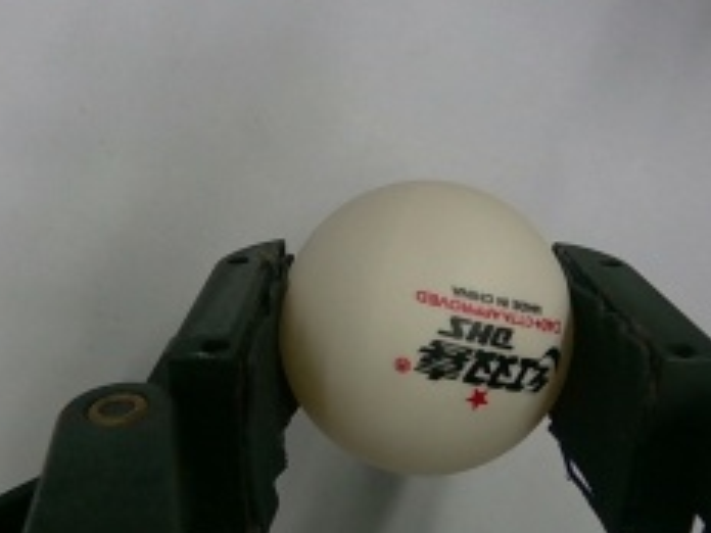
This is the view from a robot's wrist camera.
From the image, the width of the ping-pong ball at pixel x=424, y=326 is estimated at three centimetres.
